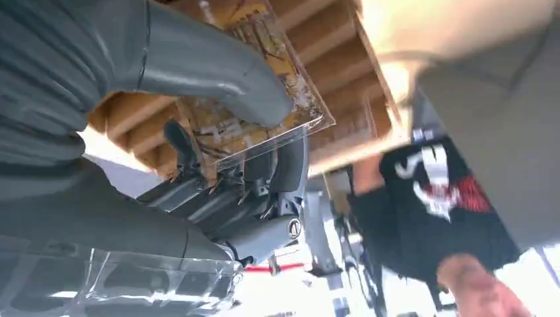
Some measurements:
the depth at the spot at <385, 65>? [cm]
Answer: 41.4
